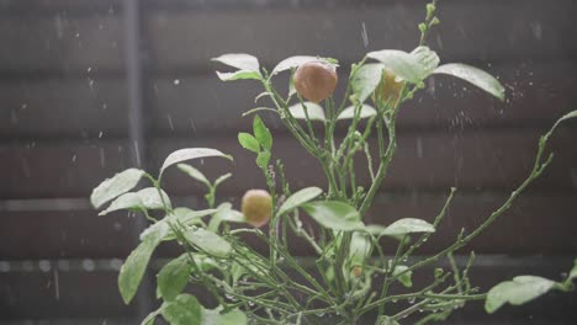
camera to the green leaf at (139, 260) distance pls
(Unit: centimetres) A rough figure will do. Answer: 79 centimetres
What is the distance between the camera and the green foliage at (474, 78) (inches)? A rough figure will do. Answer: 31 inches
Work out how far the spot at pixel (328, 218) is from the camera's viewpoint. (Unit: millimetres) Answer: 755 millimetres
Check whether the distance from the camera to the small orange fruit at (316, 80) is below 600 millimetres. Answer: No
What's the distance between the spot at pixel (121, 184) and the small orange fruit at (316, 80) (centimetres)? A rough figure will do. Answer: 19 centimetres
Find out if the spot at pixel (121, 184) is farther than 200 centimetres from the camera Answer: No
